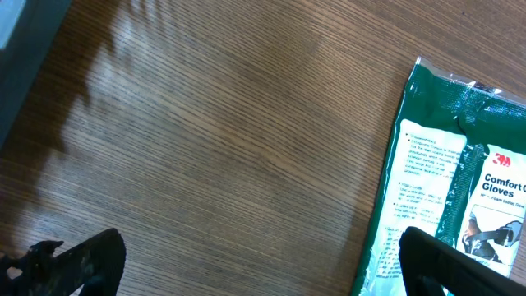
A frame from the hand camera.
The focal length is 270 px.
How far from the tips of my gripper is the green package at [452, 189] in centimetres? 18.3 cm
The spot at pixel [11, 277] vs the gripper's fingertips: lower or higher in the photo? lower
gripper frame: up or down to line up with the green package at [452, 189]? down
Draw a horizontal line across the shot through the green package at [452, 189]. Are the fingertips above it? no
